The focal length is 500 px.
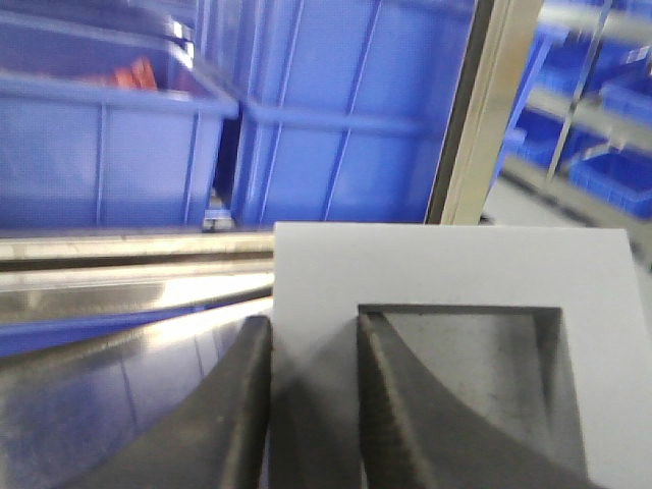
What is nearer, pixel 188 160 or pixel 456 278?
pixel 456 278

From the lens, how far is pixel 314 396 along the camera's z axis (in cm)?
11.1

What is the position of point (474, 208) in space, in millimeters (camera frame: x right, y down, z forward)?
(216, -20, 679)

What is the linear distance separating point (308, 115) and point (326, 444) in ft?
1.74

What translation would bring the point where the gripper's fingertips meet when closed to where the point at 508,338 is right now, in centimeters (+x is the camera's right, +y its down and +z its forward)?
(4.9, -0.1, 0.7)

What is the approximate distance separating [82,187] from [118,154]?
0.179 ft

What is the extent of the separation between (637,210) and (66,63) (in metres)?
2.37

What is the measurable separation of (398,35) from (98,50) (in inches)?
18.95

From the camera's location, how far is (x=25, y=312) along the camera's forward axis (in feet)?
1.65

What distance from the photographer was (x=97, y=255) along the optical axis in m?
0.53

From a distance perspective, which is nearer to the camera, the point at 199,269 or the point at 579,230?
the point at 579,230

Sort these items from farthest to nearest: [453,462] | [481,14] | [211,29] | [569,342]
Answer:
[211,29] → [481,14] → [569,342] → [453,462]

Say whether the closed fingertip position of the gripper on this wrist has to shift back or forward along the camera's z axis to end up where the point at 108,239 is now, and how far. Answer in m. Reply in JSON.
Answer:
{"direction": "forward", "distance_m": 0.413}

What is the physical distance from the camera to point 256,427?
0.09 m

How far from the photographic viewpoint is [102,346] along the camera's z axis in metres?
0.51

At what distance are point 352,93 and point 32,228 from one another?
1.327ft

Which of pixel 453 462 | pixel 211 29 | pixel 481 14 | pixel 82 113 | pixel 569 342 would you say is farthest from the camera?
pixel 211 29

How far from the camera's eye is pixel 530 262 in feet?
0.41

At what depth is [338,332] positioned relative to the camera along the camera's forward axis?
0.375 ft

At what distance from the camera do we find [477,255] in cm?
12.2

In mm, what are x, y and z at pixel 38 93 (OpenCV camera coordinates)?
(-258, -122, 476)

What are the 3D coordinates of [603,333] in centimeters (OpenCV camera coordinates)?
(6.7, 2.6, 11.8)

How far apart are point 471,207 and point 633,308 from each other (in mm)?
572

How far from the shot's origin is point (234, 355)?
0.10m

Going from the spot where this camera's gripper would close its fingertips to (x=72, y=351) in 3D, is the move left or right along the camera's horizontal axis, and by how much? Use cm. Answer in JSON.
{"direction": "left", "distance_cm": 23.6}

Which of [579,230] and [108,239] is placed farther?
[108,239]

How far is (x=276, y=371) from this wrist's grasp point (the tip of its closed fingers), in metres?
0.01
